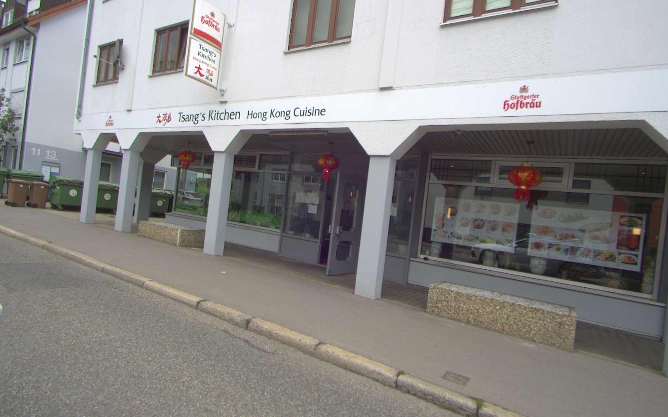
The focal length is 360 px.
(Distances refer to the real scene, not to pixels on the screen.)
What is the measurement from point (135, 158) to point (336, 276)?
740 cm

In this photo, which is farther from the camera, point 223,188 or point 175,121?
point 175,121

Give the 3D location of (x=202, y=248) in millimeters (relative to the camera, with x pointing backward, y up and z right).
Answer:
(-9770, -1044, -3548)

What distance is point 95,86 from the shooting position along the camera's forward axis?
40.6 feet

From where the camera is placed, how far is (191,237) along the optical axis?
31.4ft

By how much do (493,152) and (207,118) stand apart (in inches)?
266

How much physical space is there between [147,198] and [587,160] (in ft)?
49.8

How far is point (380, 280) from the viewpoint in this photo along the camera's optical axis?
249 inches

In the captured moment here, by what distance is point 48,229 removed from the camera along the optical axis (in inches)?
379

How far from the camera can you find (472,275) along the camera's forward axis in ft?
25.1

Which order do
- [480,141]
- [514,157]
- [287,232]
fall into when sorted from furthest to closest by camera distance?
[287,232] > [514,157] > [480,141]

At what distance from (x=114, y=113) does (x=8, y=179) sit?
1083 centimetres

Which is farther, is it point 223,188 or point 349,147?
point 349,147

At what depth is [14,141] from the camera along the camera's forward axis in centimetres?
1939

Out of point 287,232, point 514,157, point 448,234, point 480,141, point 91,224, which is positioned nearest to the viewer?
point 480,141

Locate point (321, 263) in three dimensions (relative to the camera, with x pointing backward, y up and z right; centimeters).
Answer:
(-1002, -148, -35)

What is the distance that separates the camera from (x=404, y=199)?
8565 millimetres

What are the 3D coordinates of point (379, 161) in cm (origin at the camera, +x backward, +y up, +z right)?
(-638, 80, 81)

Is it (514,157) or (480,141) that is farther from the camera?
(514,157)

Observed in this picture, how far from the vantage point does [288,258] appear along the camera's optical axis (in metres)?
10.3

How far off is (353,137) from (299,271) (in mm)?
3155

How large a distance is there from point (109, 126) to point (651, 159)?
13976 mm

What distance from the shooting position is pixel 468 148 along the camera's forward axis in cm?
766
